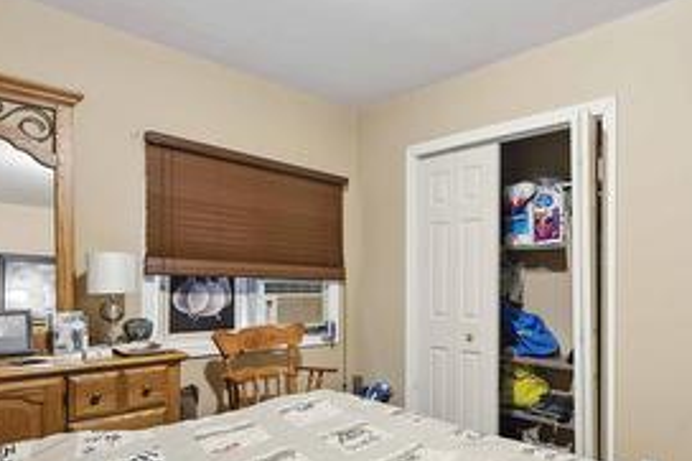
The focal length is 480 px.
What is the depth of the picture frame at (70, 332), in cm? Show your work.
Endpoints: (70, 310), (70, 354)
Real size ≈ 20.8 cm
Size in pixels = 354 - 310 = 44 px
Distance = focal length * real size / size in pixels = 480 * 20.8 / 44 = 226.9 cm
